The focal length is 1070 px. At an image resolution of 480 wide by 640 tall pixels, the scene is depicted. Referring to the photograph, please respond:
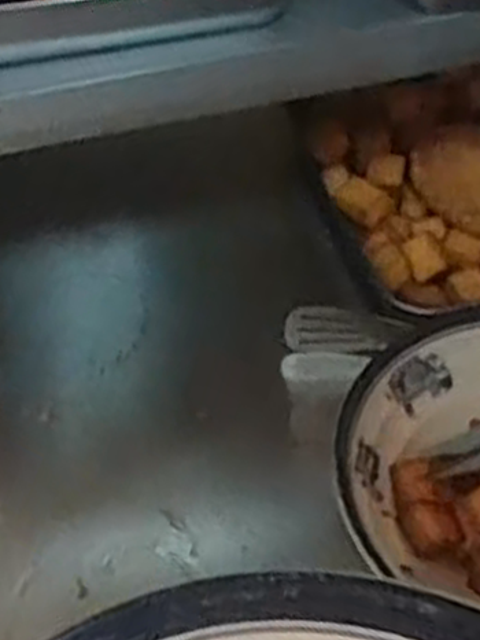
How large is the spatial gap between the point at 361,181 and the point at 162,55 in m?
0.258

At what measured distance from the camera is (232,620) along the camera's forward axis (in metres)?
0.265

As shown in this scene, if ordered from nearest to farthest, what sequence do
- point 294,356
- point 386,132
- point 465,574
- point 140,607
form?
point 140,607 < point 465,574 < point 294,356 < point 386,132

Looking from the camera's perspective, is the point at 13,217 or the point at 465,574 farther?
the point at 13,217

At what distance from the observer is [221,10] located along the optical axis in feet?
1.668

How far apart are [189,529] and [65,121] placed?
24.9cm

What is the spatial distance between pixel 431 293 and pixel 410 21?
214 millimetres

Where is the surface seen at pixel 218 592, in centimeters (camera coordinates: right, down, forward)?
(-0.5, 6.4, 26.3)

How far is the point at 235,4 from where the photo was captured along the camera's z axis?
20.00 inches

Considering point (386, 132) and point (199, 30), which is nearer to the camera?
point (199, 30)

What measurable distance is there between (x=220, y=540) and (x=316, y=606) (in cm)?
36.6

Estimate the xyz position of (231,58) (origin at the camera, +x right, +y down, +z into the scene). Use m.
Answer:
(-0.004, -0.130, 0.527)

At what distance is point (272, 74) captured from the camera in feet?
1.759

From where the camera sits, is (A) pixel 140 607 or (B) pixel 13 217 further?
(B) pixel 13 217

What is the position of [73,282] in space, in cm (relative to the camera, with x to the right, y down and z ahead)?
(-12.1, -2.7, 77.2)

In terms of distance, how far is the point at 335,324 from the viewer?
27.43 inches

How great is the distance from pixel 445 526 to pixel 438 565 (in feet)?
0.067

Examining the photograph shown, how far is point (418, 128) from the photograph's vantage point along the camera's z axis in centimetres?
79.2

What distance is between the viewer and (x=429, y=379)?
63.6 cm

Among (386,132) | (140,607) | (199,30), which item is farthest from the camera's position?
(386,132)

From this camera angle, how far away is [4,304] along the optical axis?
2.425 feet

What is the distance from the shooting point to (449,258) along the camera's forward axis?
0.714m

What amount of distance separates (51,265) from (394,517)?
0.316m
